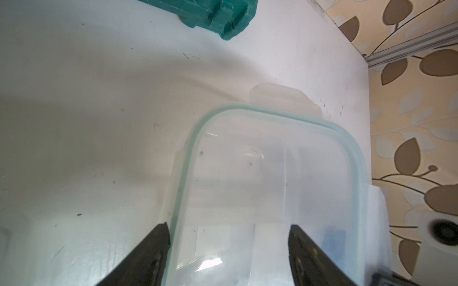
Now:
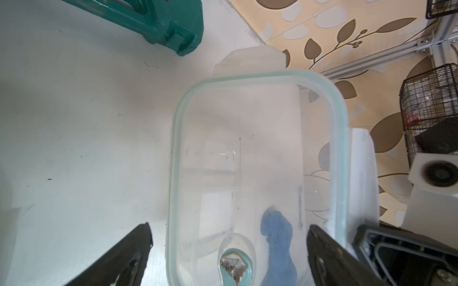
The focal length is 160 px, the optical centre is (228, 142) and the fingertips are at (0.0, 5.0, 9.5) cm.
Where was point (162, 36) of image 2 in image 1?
[204, 13]
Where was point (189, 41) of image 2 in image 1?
[239, 15]
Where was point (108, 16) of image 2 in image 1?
out of view
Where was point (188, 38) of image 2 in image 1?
[239, 12]
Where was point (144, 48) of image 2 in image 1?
[182, 33]
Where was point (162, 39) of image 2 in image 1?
[204, 19]
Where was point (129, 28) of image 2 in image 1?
[161, 7]
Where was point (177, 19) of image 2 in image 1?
out of view
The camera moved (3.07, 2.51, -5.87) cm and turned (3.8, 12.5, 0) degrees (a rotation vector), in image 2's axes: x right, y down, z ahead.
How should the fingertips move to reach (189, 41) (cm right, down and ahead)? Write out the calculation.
Same point in image 1: (239, 15)
Lens distortion: small
Without the rotation = (239, 15) rotated by (-3.8, -12.5, 0) degrees = (204, 30)
Shift in x = 204 − 189 = 15 px
Pixels from centre = 204 − 228 = -24 px
Depth = (focal length × move right − pixels from centre × move ahead) / shift = (160 × 3.07 − (-24) × (-5.87)) / 15 = (491.2 − 140.88) / 15 = 350.32 / 15 = 23.4 cm
Right of the camera ≈ -5.7 cm
Down from the camera ≈ -14.0 cm
Offset = (right, down, depth) − fingertips = (-5.7, -14.0, 23.4) − (0.0, 5.0, 9.5) = (-5.7, -19.0, 13.9) cm
Between the fingers? no
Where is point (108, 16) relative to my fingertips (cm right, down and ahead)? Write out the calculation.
Same point in image 1: out of view, so can't triangulate
Depth ≈ 17.0 cm
Right of the camera ≈ -12.8 cm
Down from the camera ≈ -12.7 cm
Offset = (right, down, depth) − fingertips = (-12.8, -12.7, 17.0) − (0.0, 5.0, 9.5) = (-12.8, -17.7, 7.5) cm
Between the fingers? no
